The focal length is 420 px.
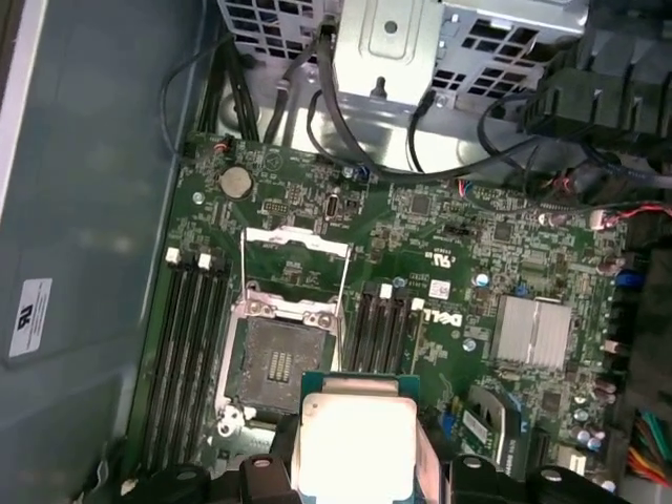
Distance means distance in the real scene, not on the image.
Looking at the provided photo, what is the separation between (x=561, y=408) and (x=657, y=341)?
76 millimetres

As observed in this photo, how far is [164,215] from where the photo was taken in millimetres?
272

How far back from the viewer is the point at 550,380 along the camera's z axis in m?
0.28

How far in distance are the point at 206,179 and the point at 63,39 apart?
0.14m

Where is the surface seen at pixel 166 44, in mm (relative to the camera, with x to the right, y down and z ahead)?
(-95, -120, 233)

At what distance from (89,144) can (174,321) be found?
132mm

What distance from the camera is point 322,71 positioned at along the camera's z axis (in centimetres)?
20.9

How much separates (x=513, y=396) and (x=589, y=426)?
0.06m

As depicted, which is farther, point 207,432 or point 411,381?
point 207,432

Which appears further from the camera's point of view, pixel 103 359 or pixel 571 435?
pixel 571 435

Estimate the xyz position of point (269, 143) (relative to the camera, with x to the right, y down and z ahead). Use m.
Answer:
(-0.046, -0.081, 0.293)

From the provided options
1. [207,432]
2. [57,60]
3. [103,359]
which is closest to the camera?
[57,60]

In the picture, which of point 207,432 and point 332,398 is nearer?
point 332,398

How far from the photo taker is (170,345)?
273 millimetres

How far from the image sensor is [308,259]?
0.913ft

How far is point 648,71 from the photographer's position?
208mm

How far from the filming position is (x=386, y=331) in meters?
0.27

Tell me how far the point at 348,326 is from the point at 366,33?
0.17m

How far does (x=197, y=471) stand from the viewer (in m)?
0.10

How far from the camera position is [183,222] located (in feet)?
0.91

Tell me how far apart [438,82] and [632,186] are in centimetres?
14.4

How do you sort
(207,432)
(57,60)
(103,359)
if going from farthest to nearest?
(207,432)
(103,359)
(57,60)

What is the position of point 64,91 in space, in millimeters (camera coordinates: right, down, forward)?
(-101, -62, 153)
